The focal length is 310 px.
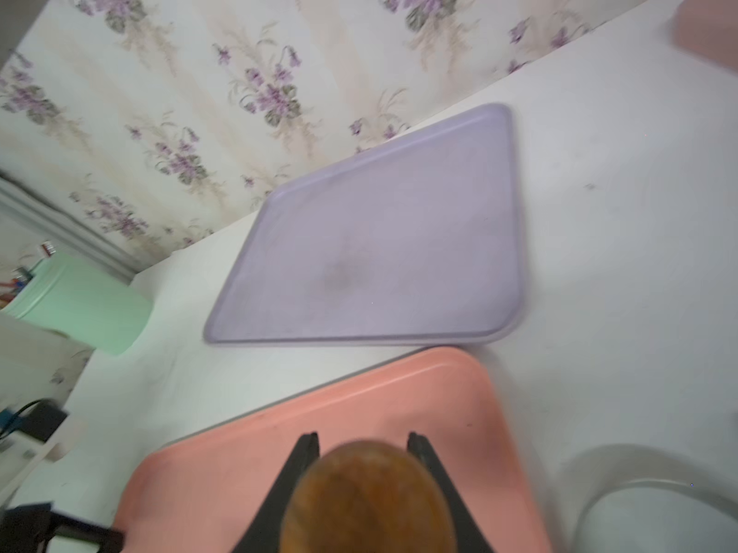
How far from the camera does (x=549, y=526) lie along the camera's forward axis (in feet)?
0.539

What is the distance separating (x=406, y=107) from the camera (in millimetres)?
453

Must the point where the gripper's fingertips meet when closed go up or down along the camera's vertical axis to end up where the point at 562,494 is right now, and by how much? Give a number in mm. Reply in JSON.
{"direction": "down", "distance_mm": 57}

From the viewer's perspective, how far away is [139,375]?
0.447 metres

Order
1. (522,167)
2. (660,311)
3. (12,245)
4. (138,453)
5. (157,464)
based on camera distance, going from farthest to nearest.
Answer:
(12,245) > (138,453) > (157,464) > (522,167) > (660,311)

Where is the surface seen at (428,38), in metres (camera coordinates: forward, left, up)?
(0.396, -0.075, 0.282)

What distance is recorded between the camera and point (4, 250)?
542 millimetres

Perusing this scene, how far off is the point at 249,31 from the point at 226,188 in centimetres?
24.3

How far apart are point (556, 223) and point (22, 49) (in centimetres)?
69.8

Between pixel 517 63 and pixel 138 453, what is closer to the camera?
pixel 138 453

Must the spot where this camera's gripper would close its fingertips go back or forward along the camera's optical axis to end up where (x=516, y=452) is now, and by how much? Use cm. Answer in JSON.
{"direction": "forward", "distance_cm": 8.4}

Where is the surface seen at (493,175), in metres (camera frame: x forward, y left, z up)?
(0.311, -0.122, 0.093)

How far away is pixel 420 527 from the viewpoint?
2.35 inches

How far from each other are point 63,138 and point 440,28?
24.31 inches

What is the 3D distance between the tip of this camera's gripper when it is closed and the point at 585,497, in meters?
0.143

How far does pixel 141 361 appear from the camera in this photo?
46.5 centimetres

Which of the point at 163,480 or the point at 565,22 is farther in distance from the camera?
the point at 565,22

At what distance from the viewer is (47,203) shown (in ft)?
1.953

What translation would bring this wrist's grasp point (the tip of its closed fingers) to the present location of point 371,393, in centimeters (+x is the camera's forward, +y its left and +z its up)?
(15.4, -0.5, -3.8)

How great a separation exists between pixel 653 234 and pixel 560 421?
5.34 inches

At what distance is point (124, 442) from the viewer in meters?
0.379

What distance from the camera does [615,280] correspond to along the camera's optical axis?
21.1cm

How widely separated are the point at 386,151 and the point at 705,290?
33.8 cm

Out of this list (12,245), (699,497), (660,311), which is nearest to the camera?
(699,497)

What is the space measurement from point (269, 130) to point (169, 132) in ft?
0.547

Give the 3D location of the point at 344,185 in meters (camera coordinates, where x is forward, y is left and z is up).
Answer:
(0.435, 0.035, 0.119)

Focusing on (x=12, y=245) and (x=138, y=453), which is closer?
(x=138, y=453)
